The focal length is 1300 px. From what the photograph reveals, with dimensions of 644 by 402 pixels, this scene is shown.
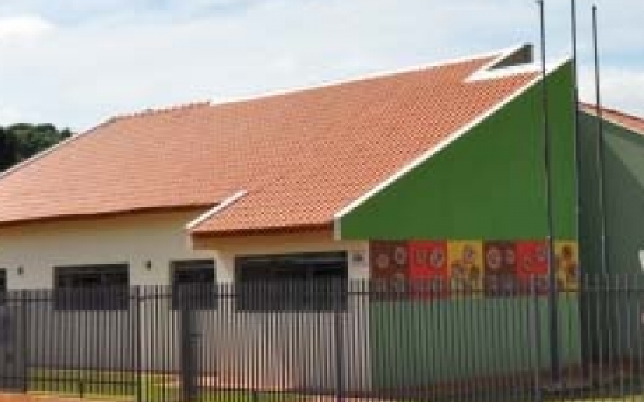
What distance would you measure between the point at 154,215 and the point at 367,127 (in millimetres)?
4554

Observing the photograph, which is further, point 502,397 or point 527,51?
point 527,51

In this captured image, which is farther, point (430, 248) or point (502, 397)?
point (430, 248)

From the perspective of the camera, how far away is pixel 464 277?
21921mm

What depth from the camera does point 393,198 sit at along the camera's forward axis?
68.3 ft

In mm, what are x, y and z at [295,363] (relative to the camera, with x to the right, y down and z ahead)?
(-326, 1995, 16136)

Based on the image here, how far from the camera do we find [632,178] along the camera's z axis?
24.6 m

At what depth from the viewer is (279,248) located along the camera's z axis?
21.9m

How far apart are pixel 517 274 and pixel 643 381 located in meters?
9.28

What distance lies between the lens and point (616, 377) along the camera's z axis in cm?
1404

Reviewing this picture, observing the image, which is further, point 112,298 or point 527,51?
point 527,51

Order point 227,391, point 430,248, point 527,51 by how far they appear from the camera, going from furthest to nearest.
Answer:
point 527,51
point 430,248
point 227,391

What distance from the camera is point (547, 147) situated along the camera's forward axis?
21.1 meters

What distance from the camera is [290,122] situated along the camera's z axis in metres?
27.2

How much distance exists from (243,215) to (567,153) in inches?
249

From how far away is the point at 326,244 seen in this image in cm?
2119

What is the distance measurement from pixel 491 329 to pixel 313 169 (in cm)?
923

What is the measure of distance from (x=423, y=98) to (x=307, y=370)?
10.1 metres

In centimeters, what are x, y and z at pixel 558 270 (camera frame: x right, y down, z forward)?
(433, 127, 2366)

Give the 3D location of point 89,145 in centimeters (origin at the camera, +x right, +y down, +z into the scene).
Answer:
(-567, -135, 3214)

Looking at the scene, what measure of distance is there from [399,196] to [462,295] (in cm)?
642

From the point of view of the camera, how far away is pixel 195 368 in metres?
17.2

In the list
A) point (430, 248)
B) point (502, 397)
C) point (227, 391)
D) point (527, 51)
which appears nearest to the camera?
point (502, 397)
